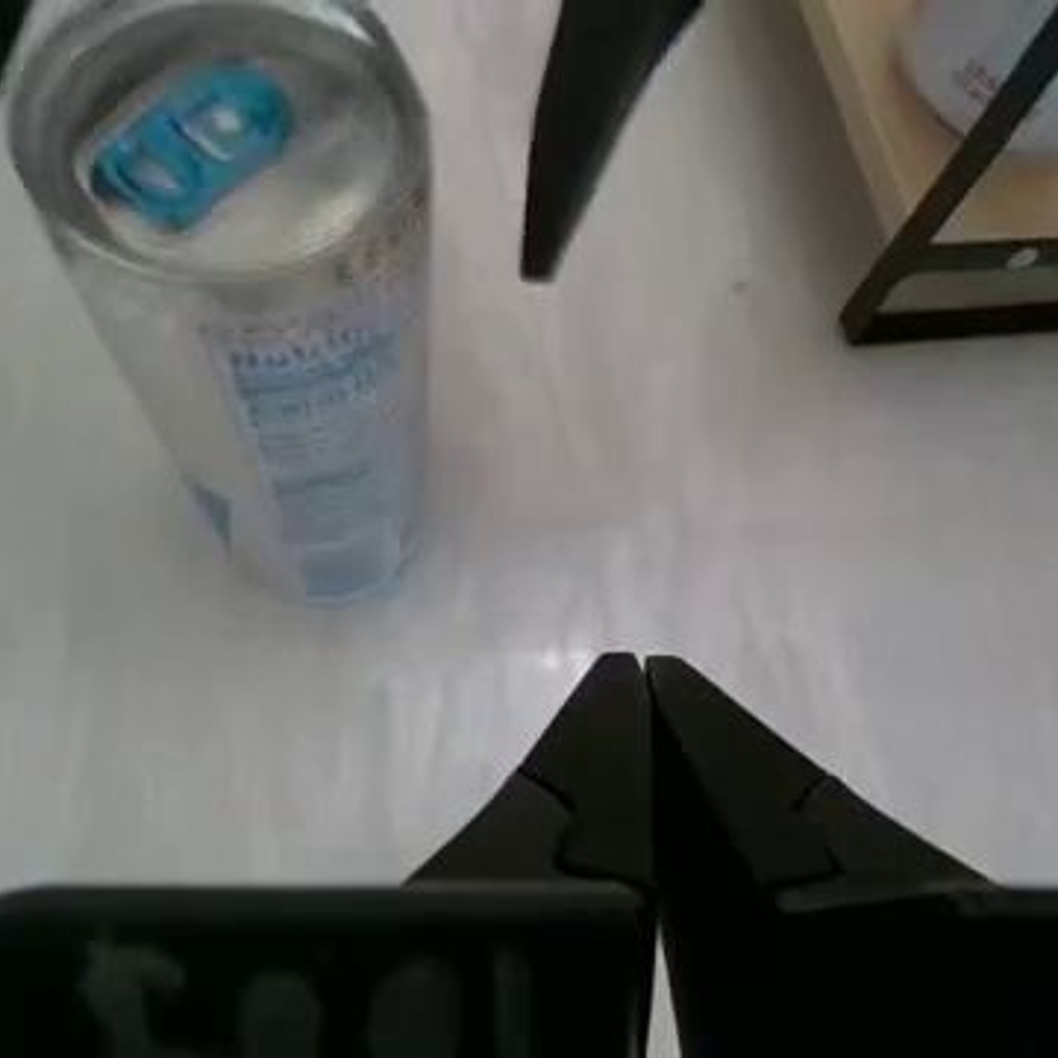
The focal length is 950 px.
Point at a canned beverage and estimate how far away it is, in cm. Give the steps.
Position in the image: (218, 116)
Edges: (86, 299), (427, 299)
Size in the image = 427 − 86 = 341 px
Actual size ≈ 4.9 cm
Depth = focal length × actual size / size in the image = 950 × 4.9 / 341 = 13.7 cm
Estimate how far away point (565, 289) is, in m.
0.286
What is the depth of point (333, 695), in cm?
23.0
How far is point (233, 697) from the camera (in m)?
0.226
